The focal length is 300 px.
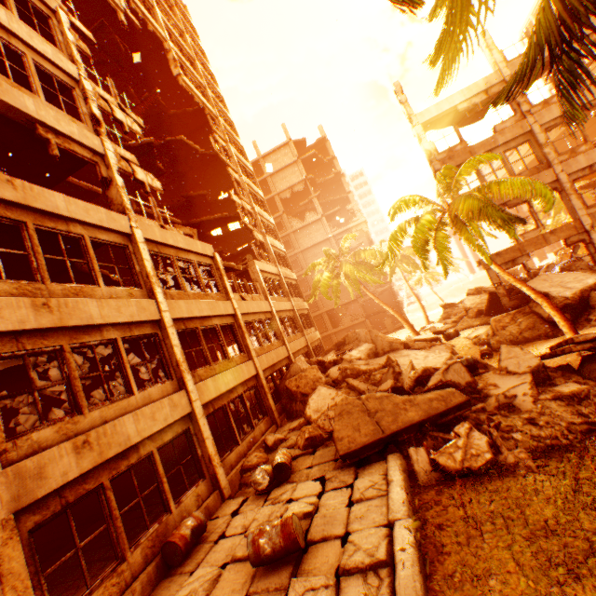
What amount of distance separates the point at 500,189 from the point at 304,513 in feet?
40.4

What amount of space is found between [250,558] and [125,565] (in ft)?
9.24

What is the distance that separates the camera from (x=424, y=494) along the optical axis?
5.95 meters

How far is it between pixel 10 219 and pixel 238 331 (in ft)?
29.6

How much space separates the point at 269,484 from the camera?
28.1ft

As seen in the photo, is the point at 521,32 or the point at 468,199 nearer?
the point at 468,199

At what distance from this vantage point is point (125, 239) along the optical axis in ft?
31.4

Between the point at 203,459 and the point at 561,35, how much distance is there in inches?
437

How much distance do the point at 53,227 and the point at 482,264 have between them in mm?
18756

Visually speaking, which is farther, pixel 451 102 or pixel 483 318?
pixel 483 318

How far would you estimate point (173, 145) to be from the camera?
2284 centimetres

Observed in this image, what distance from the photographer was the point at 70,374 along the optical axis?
253 inches

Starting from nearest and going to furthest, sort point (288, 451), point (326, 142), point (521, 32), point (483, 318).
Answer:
point (288, 451), point (483, 318), point (326, 142), point (521, 32)

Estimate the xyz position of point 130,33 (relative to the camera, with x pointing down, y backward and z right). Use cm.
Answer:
(-1817, -2044, -1146)

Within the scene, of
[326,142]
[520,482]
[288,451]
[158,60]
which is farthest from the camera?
[326,142]

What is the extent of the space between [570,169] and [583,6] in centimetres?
1718

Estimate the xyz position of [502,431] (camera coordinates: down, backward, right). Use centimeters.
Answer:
(338, -754, 517)

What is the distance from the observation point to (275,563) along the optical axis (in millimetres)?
5336

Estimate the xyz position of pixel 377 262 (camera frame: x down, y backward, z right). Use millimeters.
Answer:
(-3895, -32375, 8650)

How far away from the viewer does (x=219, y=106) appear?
94.0ft

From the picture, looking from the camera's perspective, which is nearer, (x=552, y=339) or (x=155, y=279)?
(x=155, y=279)

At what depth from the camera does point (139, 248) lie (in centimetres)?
973

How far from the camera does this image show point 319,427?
10.7m
